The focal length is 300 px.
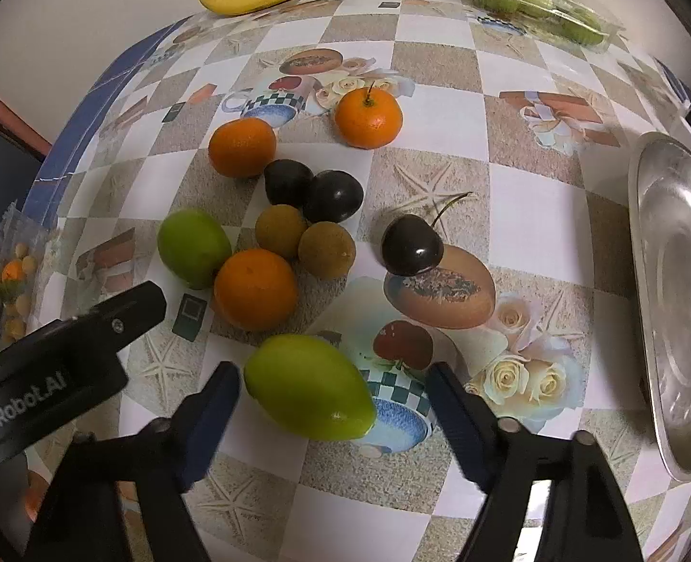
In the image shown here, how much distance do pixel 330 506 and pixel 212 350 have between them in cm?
10.1

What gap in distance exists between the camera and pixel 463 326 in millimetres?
124

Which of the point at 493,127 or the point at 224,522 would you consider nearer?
the point at 224,522

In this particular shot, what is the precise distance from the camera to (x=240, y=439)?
0.416ft

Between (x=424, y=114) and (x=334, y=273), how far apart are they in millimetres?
118

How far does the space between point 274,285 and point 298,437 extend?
7.2 cm

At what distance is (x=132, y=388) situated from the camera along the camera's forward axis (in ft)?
0.476

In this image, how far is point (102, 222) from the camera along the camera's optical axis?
0.191 m

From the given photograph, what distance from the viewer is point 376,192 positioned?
149mm

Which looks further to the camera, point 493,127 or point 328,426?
point 493,127

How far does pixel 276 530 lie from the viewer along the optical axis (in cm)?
10.9

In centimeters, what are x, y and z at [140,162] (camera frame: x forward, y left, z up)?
(20.0, 18.1, 10.8)

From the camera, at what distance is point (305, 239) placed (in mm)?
127

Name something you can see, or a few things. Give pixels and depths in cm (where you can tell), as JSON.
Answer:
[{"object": "steel plate", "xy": [676, 294]}, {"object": "cherry", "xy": [412, 246], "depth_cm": 11.9}]

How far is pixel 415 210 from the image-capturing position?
143mm

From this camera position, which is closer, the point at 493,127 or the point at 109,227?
the point at 493,127

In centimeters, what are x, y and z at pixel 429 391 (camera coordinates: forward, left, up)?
(10.5, -3.3, -4.3)

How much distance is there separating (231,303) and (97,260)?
0.175 m
